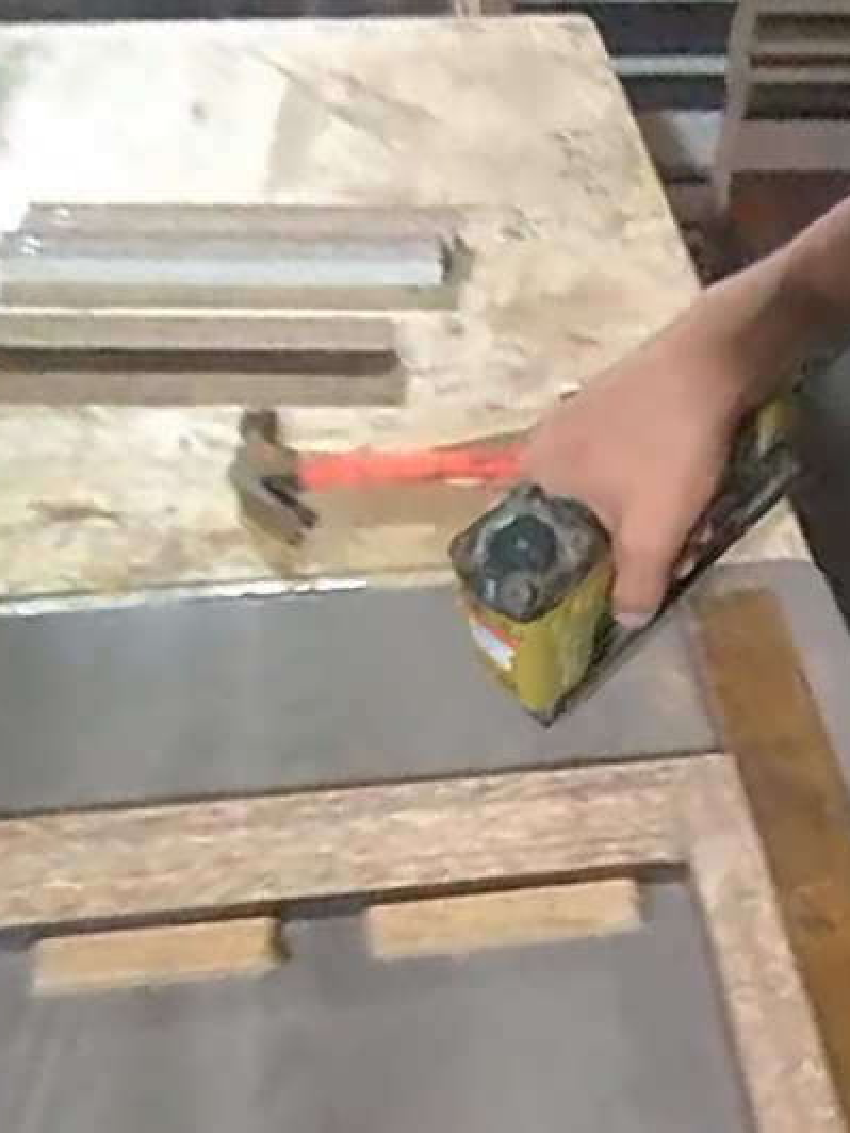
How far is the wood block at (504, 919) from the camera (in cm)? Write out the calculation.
Opposite edges: (365, 935), (642, 903)
True size ≈ 11.4 cm
Size in pixels = √((642 - 365)² + (935 - 903)²) = 279 px
Focal length ≈ 1220 px
Distance from the camera = focal length × true size / size in pixels = 1220 × 11.4 / 279 = 49.8 cm
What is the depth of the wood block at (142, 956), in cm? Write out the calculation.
Opposite edges: (31, 969), (282, 944)
True size ≈ 10.0 cm
Size in pixels = √((282 - 31)² + (969 - 944)²) = 252 px
Distance from the camera = focal length × true size / size in pixels = 1220 × 10.0 / 252 = 48.4 cm
